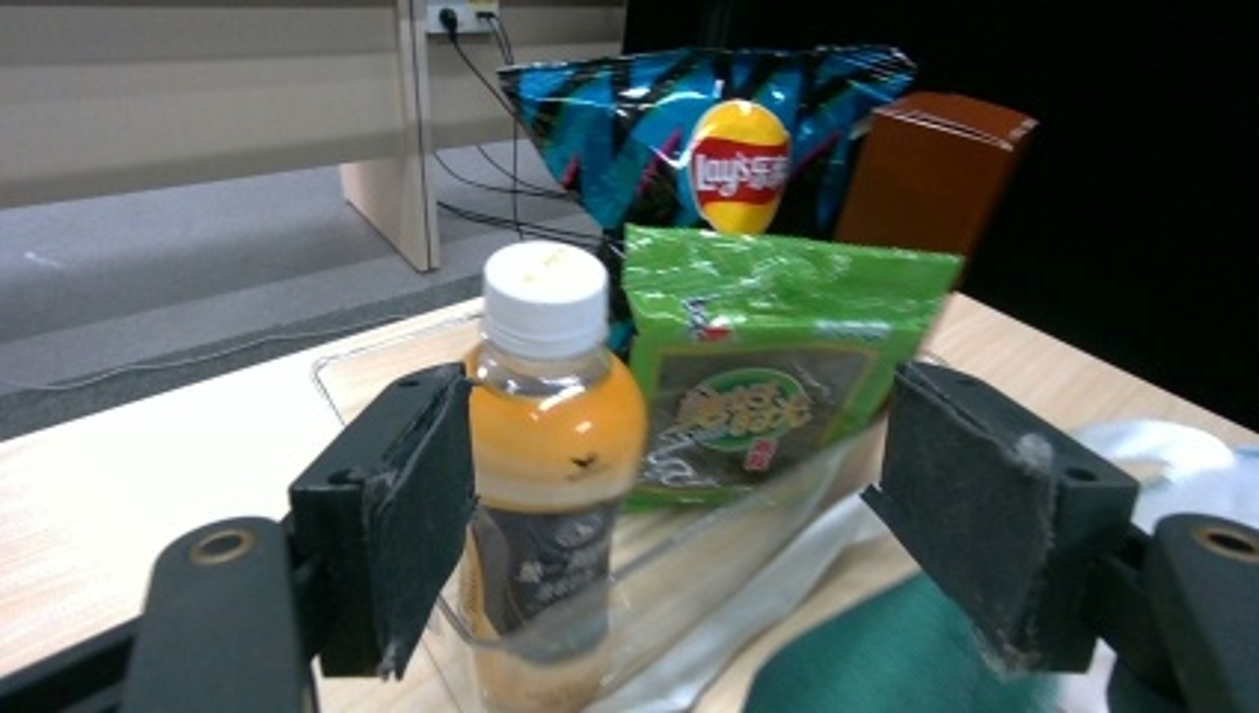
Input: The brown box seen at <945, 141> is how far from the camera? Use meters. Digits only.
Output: 0.228
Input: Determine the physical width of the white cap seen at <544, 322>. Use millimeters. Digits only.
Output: 29
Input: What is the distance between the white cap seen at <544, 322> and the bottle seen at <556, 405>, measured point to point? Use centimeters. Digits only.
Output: 2.3
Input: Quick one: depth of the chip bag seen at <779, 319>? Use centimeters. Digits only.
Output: 22.4
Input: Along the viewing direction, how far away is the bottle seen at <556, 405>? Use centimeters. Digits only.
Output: 16.1
